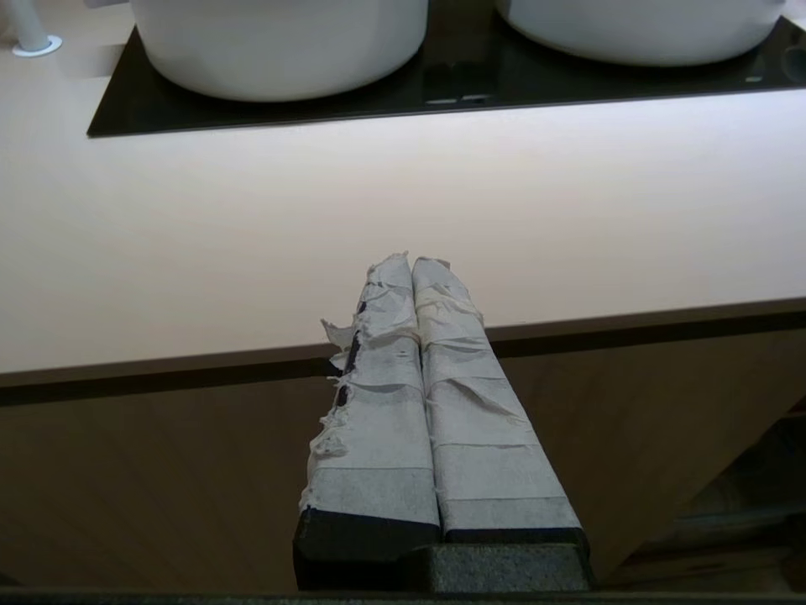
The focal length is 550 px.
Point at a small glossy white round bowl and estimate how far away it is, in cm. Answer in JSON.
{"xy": [239, 49], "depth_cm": 50.3}
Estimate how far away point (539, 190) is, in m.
0.454
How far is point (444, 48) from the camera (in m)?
0.633
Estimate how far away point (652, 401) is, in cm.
45.7
